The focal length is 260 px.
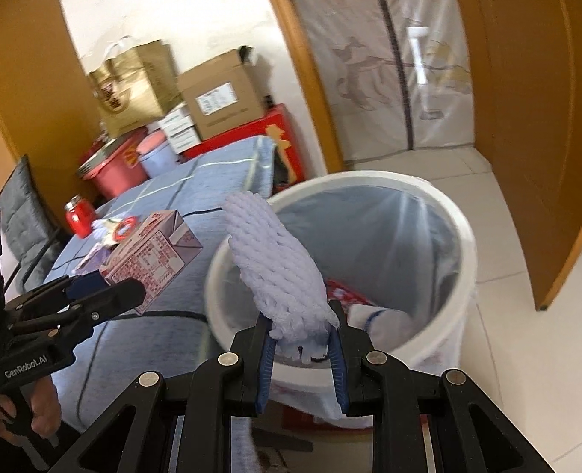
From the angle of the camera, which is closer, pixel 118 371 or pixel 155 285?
pixel 155 285

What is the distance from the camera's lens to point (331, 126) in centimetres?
99.9

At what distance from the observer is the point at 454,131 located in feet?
3.783

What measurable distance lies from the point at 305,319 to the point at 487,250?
0.896 metres

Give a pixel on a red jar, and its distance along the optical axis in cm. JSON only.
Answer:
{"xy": [78, 214], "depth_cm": 51.8}

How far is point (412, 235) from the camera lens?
10.47 inches

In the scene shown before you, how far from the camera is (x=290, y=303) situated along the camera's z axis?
10.3 cm

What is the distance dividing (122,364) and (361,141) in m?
1.384

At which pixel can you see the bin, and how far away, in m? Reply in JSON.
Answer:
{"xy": [463, 229], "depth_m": 0.182}

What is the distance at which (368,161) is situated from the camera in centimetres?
134.2

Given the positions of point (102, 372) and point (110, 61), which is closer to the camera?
point (102, 372)

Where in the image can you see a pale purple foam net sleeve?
(275, 264)

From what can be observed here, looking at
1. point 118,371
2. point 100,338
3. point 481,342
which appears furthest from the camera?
point 481,342

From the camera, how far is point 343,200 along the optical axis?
31.4cm

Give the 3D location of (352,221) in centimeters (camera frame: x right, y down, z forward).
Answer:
(7.5, -1.9, 31.8)

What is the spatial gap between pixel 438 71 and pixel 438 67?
0.023 meters

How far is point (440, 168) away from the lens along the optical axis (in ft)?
3.662

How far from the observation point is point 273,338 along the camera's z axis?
98 mm

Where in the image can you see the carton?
[151, 251]

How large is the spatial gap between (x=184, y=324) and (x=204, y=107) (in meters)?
0.815

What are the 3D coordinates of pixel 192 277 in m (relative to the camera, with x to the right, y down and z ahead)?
(-0.101, 0.042, 0.255)
